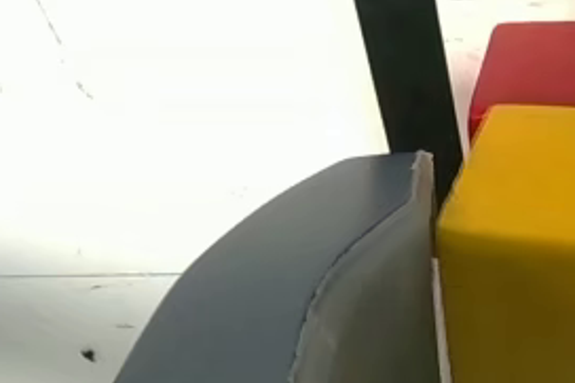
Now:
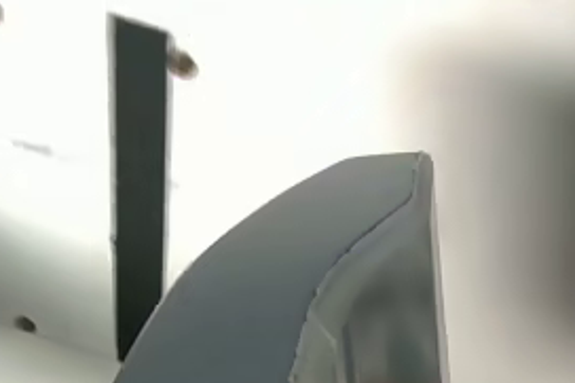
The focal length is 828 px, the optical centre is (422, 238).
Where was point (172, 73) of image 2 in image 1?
out of view
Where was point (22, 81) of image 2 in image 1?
out of view
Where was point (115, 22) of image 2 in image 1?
out of view
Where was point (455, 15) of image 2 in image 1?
out of view
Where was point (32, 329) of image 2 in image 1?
out of view
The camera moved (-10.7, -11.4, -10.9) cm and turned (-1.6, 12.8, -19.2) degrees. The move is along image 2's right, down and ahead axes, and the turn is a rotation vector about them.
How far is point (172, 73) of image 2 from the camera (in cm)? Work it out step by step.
In image 1: out of view, so can't triangulate
Depth ≈ 25.4 cm
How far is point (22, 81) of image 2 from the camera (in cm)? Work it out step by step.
In image 1: out of view, so can't triangulate
Depth ≈ 26.7 cm
